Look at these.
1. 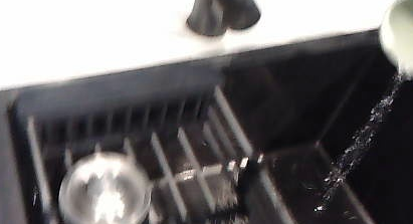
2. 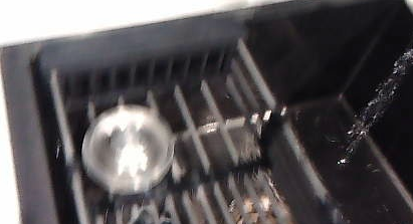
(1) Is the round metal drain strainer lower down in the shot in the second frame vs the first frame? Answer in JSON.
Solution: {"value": "no"}
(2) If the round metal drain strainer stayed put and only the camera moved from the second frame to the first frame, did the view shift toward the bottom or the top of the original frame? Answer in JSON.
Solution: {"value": "the top"}
